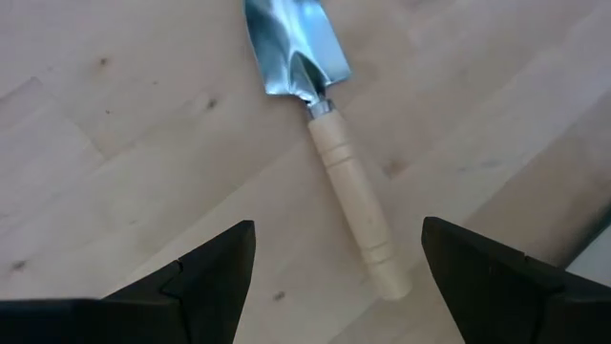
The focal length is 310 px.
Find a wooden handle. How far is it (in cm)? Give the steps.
Position in the image: (353, 187)
Opposite edges: (322, 115), (399, 298)
Span in the image = √((399 − 322)² + (298 − 115)²) = 199 px
Physical span ≈ 10.5 cm
Distance from the camera = focal length × physical span / span in the image = 310 × 10.5 / 199 = 16.4 cm
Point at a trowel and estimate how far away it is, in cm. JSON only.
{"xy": [302, 62], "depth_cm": 14.7}
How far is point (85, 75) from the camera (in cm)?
13.7
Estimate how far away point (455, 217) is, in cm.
17.3
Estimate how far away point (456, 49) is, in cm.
16.9
